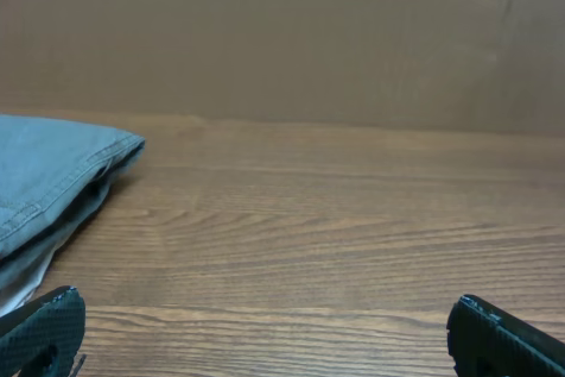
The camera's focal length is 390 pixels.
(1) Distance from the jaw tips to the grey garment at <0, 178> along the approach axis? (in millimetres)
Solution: 196 mm
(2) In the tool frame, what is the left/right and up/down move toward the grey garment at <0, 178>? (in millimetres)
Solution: Left: 212 mm, down: 64 mm
